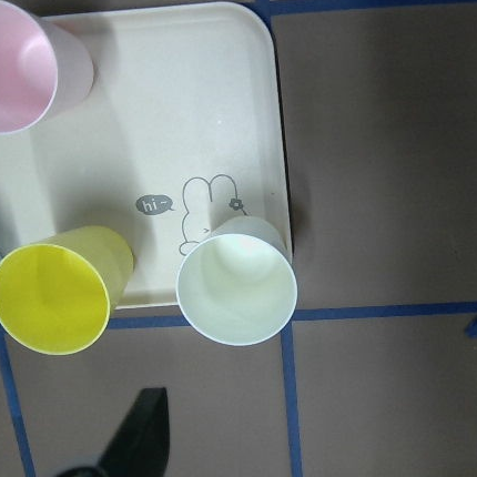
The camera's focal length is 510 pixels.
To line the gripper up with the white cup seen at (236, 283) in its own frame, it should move 0.057 m to the left and 0.026 m down.
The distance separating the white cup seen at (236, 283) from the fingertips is 0.253 m.
